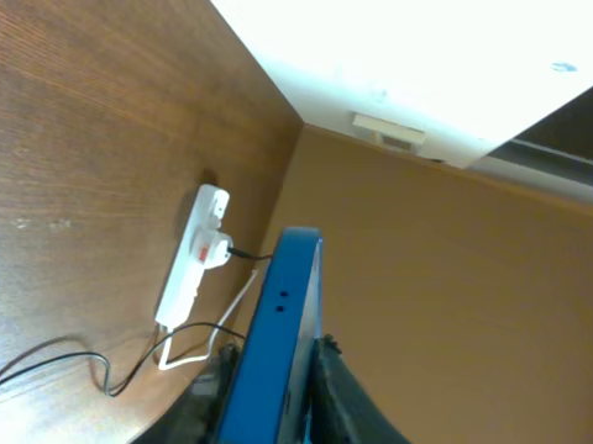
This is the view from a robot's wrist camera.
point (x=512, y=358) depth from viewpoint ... 79 cm
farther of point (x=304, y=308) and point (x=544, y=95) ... point (x=544, y=95)
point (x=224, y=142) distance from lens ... 57 cm
